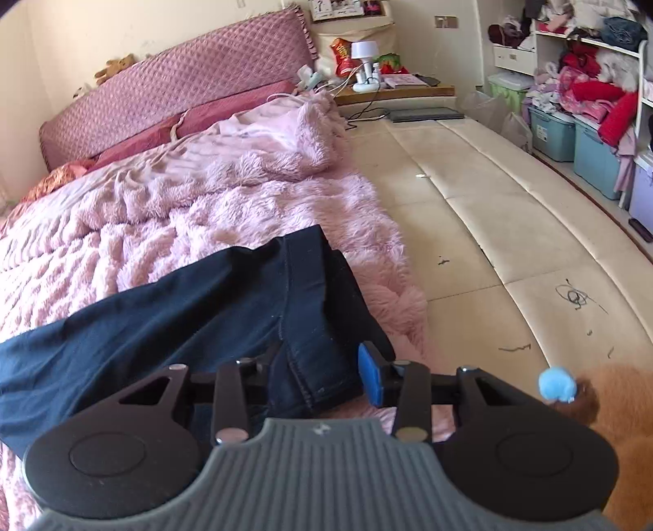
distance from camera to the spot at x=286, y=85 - 125.6 centimetres.
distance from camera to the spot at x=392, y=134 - 74.3 centimetres.
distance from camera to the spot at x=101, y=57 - 127.0 centimetres.
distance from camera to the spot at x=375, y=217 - 41.3 centimetres.
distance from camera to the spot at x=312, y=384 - 19.2 centimetres.
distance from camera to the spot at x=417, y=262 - 37.7 centimetres.
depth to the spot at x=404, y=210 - 46.3 centimetres.
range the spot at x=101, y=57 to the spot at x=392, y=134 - 209.5 centimetres.
